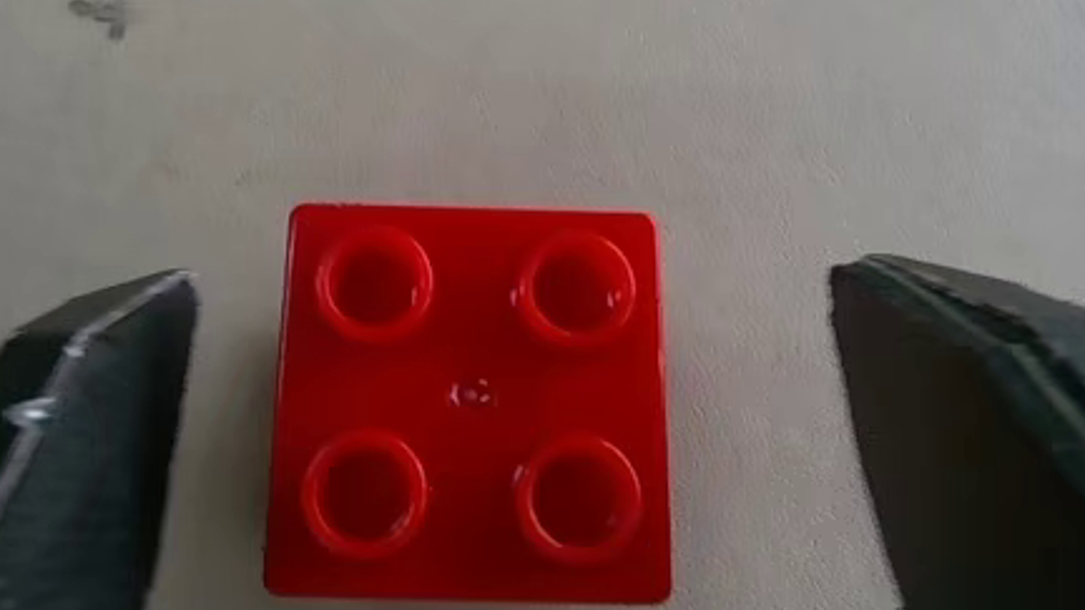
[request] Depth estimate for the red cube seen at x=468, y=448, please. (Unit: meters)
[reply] around 0.087 m
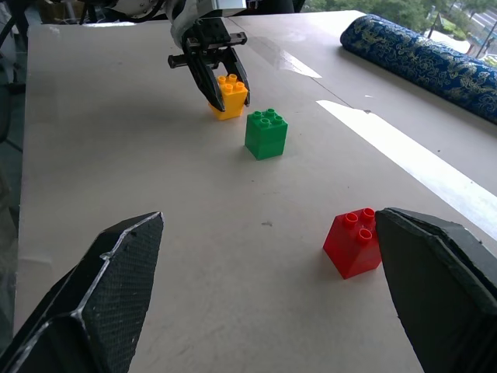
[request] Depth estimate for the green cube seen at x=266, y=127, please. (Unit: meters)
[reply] around 0.288 m
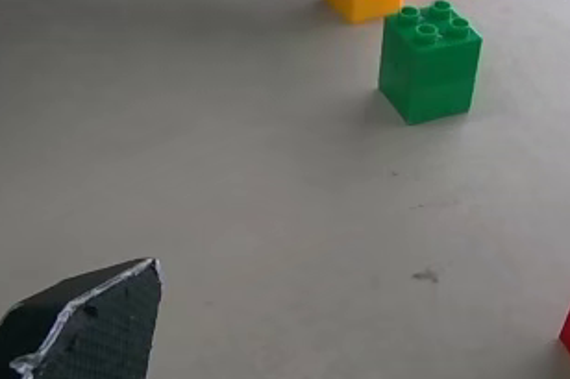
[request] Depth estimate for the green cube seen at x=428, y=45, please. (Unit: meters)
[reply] around 0.286 m
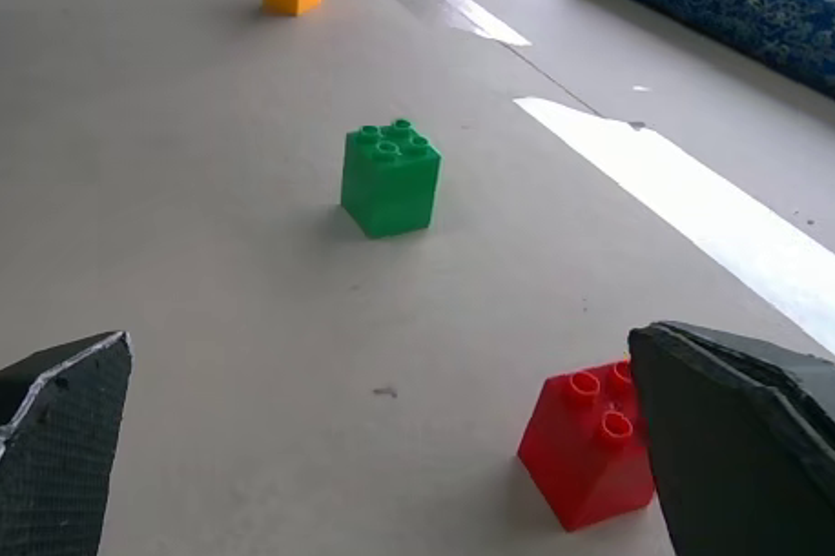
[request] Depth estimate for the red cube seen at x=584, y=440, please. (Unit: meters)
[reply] around 0.193 m
